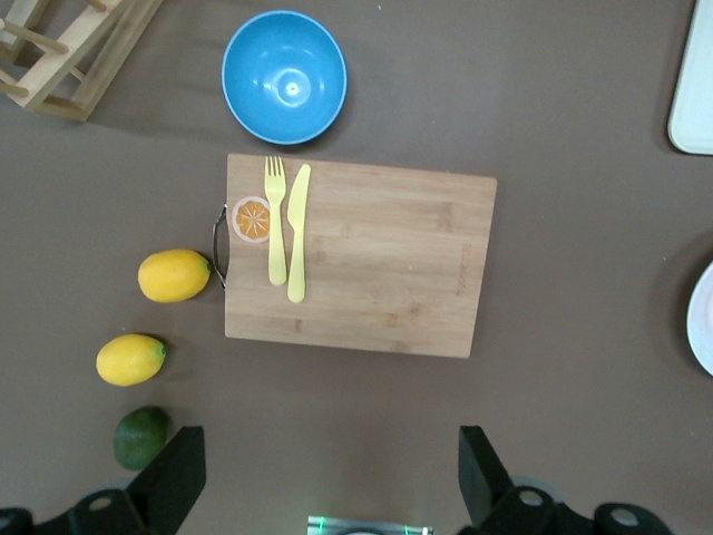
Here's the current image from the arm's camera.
> How far away from the viewer does the surface at <38, 285> sit, in cm?
Approximately 57.2 cm.
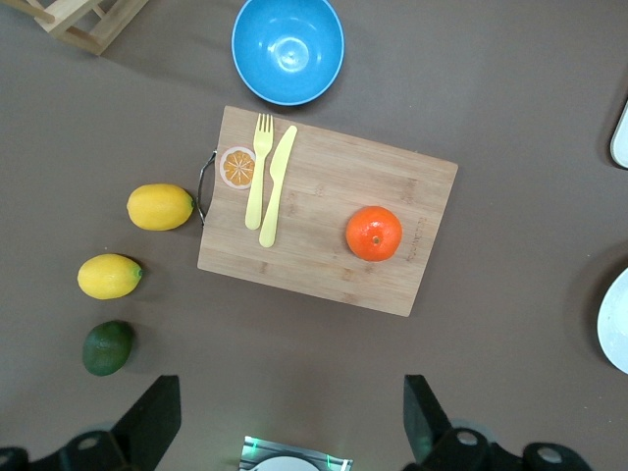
> How far away from the viewer does the surface at <292, 208> sit, in cm?
Approximately 54.3 cm.
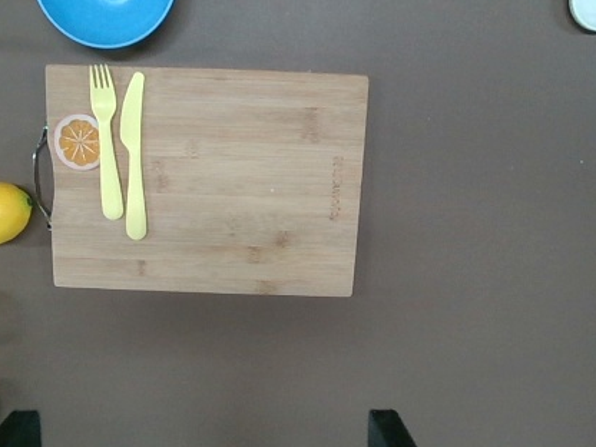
> How far away from the viewer does the surface at <123, 207> sit, in cm?
Approximately 57.4 cm.
